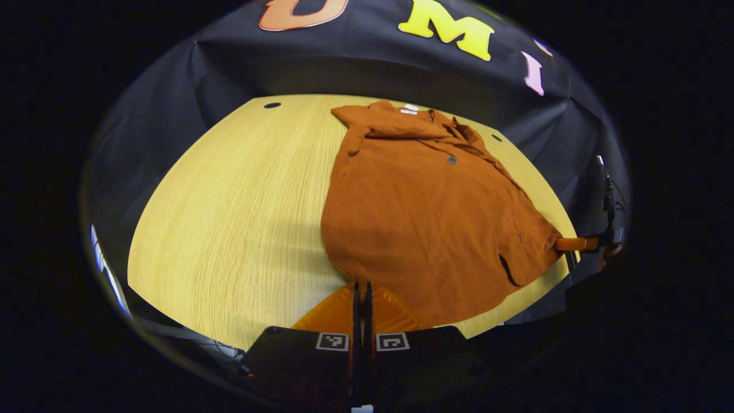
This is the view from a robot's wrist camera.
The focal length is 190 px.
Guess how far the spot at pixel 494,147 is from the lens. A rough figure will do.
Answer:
Approx. 46cm.
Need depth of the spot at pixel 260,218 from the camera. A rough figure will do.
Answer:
Approx. 20cm.
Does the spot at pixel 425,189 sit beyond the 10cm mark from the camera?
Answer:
Yep.
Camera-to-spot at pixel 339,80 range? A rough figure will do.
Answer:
Approx. 47cm.
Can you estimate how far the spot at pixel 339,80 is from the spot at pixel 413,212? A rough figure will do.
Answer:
Approx. 58cm.
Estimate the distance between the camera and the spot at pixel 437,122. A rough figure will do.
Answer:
Approx. 45cm.
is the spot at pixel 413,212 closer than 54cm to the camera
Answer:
Yep.
